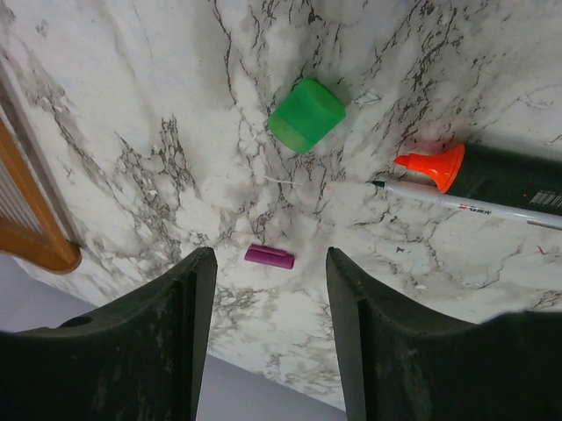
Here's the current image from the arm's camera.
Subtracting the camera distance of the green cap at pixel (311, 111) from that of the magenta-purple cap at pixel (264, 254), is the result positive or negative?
positive
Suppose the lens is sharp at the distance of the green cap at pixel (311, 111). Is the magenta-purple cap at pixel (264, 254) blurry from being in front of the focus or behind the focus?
behind the focus
